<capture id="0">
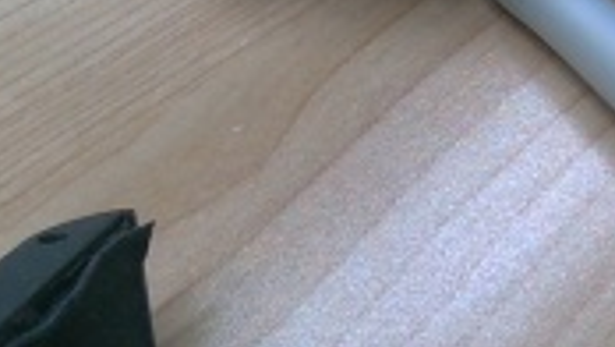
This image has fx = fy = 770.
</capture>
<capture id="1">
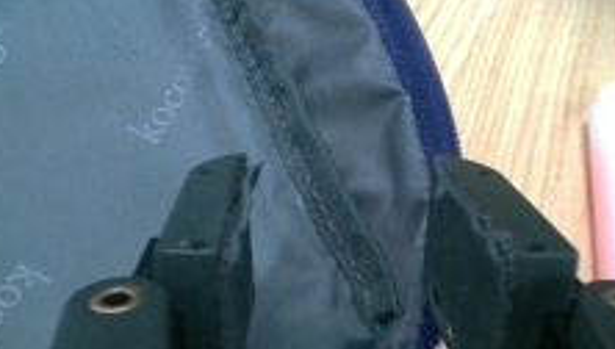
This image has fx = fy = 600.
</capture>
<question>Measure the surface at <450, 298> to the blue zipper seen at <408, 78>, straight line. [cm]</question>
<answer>Approximately 6.4 cm</answer>
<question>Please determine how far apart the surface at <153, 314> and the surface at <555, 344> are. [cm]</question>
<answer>Approximately 5.0 cm</answer>
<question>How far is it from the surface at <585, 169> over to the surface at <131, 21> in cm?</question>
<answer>Approximately 13.2 cm</answer>
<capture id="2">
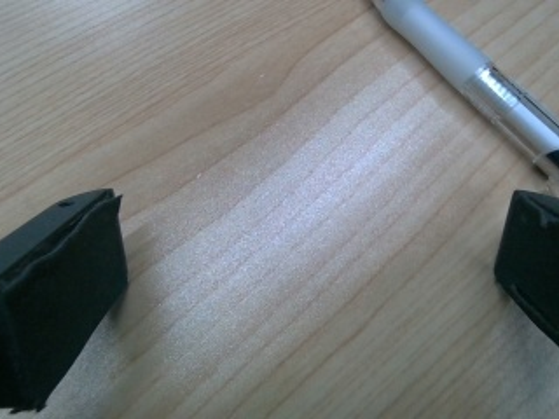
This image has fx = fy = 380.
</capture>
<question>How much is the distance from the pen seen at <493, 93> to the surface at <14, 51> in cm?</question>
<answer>Approximately 15.1 cm</answer>
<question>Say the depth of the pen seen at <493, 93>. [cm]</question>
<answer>Approximately 10.8 cm</answer>
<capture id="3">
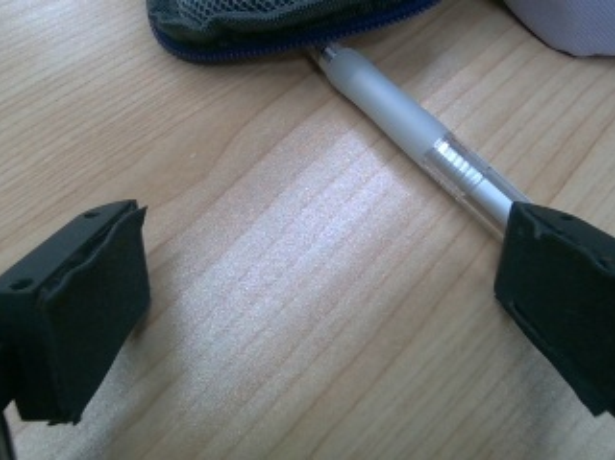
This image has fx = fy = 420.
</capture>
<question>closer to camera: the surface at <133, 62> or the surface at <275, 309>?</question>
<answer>The surface at <275, 309></answer>
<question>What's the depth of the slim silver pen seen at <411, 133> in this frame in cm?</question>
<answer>Approximately 11.0 cm</answer>
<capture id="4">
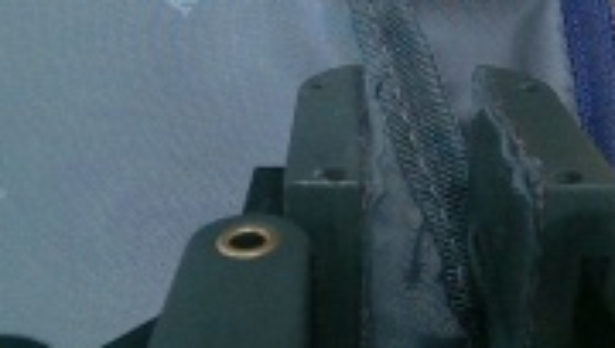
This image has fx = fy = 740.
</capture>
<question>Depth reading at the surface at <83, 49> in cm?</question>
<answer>Approximately 12.8 cm</answer>
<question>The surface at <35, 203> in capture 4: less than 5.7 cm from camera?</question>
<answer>No</answer>
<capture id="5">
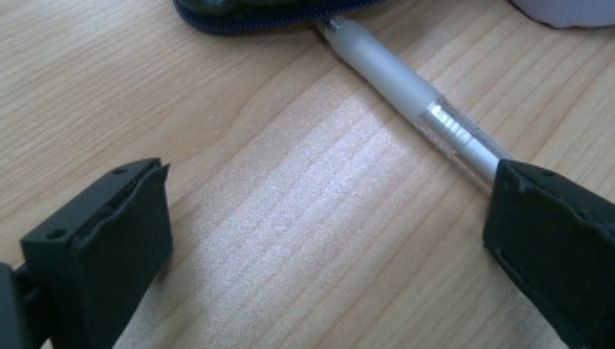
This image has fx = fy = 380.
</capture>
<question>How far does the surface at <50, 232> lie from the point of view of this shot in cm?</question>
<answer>Approximately 6.0 cm</answer>
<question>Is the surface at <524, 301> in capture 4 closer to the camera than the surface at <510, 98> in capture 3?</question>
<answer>Yes</answer>
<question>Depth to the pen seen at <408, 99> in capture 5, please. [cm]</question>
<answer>Approximately 11.0 cm</answer>
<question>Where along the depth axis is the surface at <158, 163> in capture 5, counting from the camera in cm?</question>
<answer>Approximately 8.7 cm</answer>
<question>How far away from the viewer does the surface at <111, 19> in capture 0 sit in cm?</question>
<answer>Approximately 13.5 cm</answer>
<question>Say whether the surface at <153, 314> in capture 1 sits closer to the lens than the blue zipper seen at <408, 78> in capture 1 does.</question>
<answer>Yes</answer>
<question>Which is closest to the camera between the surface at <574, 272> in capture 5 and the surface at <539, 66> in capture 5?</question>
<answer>The surface at <574, 272> in capture 5</answer>
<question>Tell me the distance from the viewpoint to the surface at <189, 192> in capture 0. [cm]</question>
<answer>Approximately 11.6 cm</answer>
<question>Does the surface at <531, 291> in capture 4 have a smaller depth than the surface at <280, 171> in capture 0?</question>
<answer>Yes</answer>
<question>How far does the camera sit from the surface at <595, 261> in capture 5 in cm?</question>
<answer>Approximately 6.2 cm</answer>
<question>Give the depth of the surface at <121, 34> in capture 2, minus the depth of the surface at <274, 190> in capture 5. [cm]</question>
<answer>2.3 cm</answer>
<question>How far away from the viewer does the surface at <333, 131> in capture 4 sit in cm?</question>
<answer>Approximately 8.9 cm</answer>
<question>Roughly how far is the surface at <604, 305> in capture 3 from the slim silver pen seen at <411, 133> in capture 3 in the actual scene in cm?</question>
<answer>Approximately 6.2 cm</answer>
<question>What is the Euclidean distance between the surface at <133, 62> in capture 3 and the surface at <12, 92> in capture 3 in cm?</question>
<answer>Approximately 3.7 cm</answer>
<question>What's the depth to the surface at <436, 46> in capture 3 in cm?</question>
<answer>Approximately 13.5 cm</answer>
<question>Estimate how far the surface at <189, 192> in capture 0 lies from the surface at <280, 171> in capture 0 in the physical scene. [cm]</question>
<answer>Approximately 1.4 cm</answer>
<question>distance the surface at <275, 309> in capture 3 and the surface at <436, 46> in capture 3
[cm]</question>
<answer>Approximately 10.0 cm</answer>
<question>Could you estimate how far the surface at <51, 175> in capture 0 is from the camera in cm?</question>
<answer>Approximately 12.0 cm</answer>
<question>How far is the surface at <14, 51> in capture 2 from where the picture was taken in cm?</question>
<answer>Approximately 12.6 cm</answer>
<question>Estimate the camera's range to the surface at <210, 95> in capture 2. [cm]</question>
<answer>Approximately 11.8 cm</answer>
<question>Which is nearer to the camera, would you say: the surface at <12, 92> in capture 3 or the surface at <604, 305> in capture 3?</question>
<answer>The surface at <604, 305> in capture 3</answer>
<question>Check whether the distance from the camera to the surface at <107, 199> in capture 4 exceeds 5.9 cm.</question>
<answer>Yes</answer>
